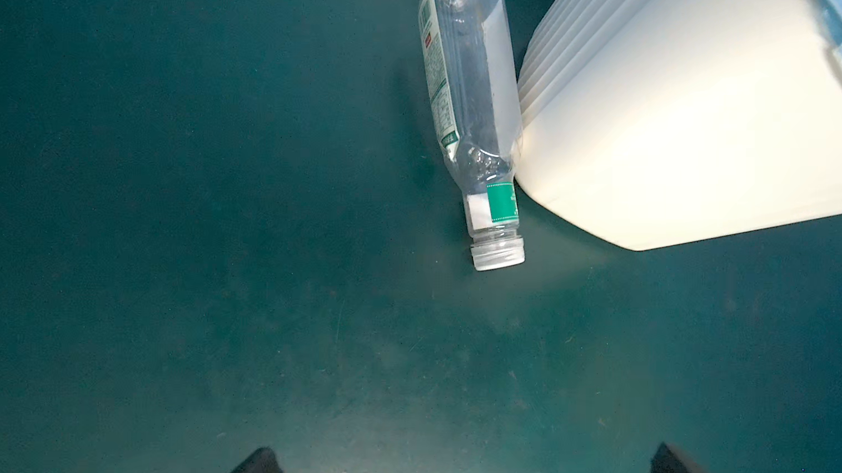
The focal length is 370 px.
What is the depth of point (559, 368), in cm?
31.9
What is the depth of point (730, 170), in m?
0.222
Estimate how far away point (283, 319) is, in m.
0.239
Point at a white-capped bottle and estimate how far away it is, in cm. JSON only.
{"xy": [464, 30], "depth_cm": 26.6}
